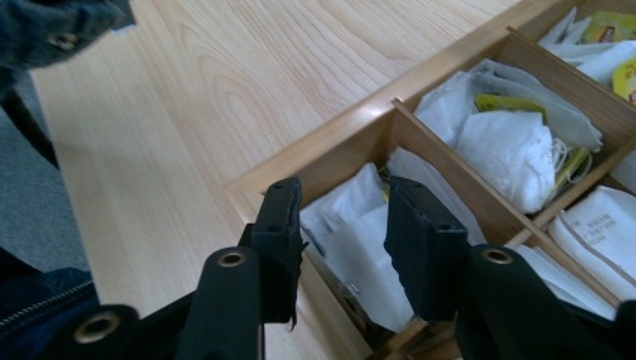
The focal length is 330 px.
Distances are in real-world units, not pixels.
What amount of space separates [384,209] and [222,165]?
0.406 feet

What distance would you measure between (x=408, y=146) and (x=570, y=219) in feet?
0.23

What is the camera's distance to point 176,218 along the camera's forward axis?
0.20 m

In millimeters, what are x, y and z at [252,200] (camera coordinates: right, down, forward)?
(-24, 8, 122)

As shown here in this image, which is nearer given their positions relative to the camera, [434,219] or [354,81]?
[434,219]

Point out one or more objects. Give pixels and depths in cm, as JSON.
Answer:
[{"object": "white tea bag", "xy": [353, 225], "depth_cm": 13.3}, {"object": "box wall", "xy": [315, 161], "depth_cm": 12.9}]

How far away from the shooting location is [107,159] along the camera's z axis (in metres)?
0.23

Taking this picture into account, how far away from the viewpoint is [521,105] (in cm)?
14.2

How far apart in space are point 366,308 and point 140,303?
0.14 m

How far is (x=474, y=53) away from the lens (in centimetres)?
14.5

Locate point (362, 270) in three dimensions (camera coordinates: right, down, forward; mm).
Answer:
(17, 34, 123)

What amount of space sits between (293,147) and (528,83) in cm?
10.7

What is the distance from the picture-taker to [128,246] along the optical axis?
0.20 meters

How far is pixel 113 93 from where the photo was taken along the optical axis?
0.26 meters

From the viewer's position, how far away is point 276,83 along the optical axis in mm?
247

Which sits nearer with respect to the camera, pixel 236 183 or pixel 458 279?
pixel 458 279

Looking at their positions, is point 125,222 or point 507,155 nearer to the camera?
point 507,155

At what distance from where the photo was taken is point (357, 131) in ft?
0.43
